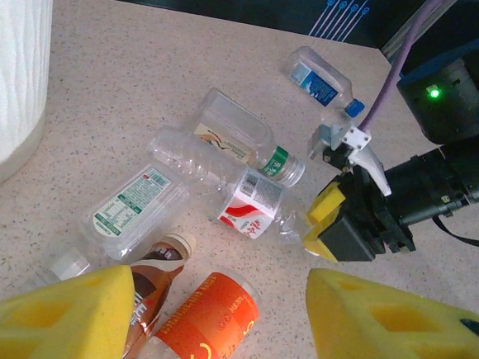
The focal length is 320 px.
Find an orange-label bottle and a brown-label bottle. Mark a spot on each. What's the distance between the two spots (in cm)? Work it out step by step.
Orange-label bottle: pixel (207, 319), depth ≈ 25.6 cm
Brown-label bottle: pixel (152, 279), depth ≈ 26.9 cm
Difference across the image ≈ 5.5 cm
Depth difference = 26.9 - 25.6 = 1.3 cm
Total distance = √(difference across the image² + depth difference²) = √(5.5² + 1.3²) = 5.7 cm
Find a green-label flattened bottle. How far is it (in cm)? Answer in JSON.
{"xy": [129, 208], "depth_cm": 28.2}
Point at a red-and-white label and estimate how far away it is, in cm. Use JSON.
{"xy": [252, 208], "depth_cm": 33.7}
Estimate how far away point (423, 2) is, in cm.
76.5
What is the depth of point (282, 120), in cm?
53.5
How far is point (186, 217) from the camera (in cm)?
36.9
